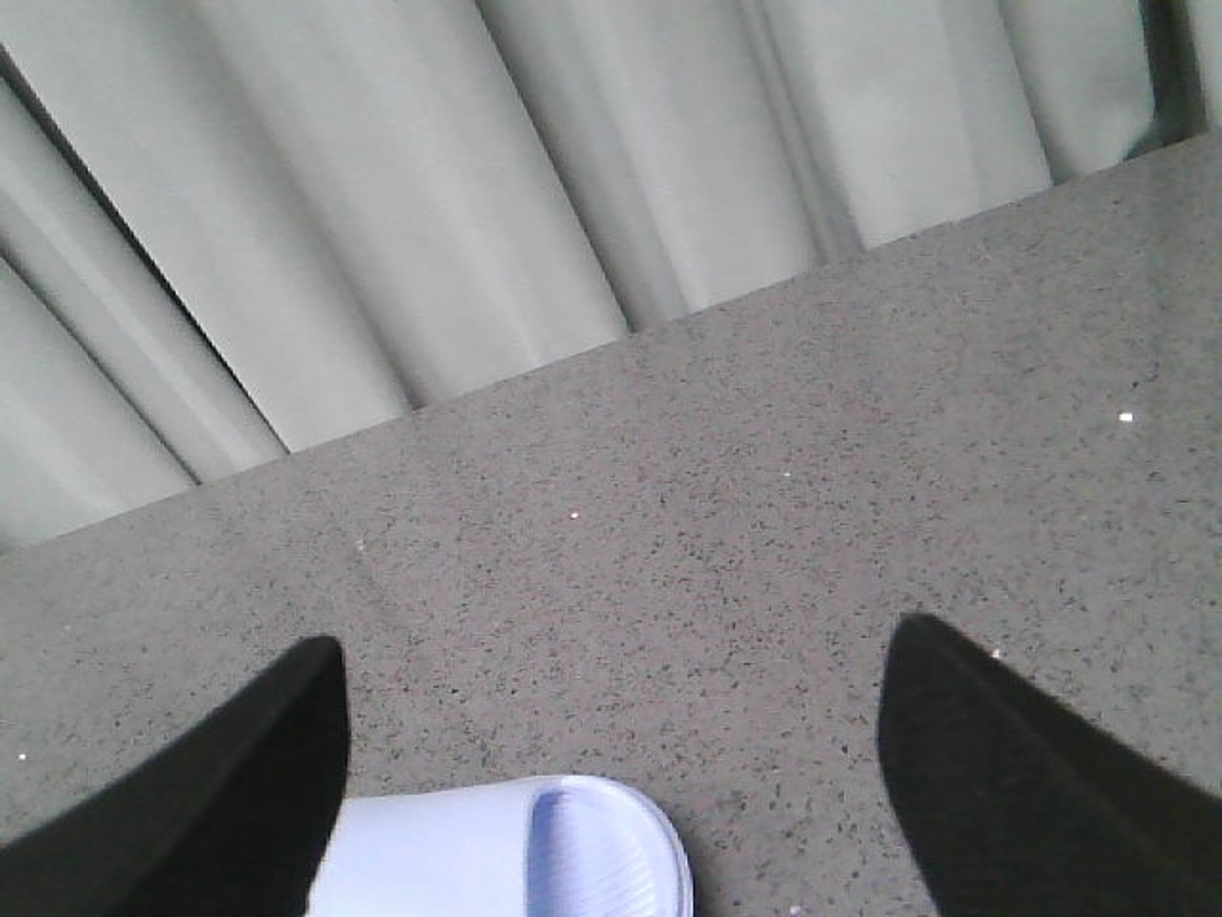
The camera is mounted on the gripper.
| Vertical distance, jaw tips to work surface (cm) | 21.2 |
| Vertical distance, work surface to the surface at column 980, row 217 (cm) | 0.0 |
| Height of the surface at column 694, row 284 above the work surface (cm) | 1.7 |
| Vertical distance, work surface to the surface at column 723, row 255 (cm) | 3.1 |
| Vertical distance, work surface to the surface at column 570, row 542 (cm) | 0.0 |
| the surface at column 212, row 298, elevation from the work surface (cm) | 12.5 |
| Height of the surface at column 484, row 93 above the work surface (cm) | 18.1 |
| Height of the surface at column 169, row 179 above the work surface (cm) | 20.1 |
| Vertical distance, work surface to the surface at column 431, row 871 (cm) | 4.7 |
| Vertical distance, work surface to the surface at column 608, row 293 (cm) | 3.1 |
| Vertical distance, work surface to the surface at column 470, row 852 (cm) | 4.4 |
